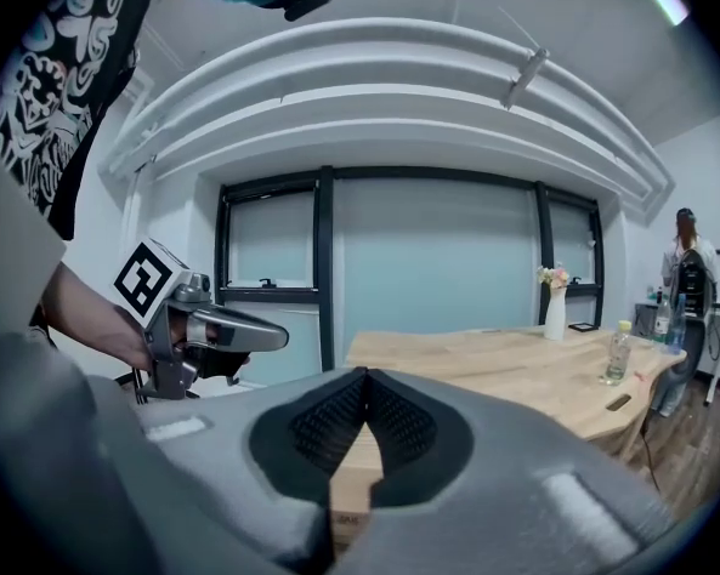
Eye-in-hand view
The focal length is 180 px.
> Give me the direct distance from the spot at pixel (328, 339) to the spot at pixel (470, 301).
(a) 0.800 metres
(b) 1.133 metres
b
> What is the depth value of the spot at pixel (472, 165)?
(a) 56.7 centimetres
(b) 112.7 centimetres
b
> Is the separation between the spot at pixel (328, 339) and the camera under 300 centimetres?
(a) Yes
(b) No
a
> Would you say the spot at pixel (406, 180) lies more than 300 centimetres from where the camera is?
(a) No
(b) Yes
a
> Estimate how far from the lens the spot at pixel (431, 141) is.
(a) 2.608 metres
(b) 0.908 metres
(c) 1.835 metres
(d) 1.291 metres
b
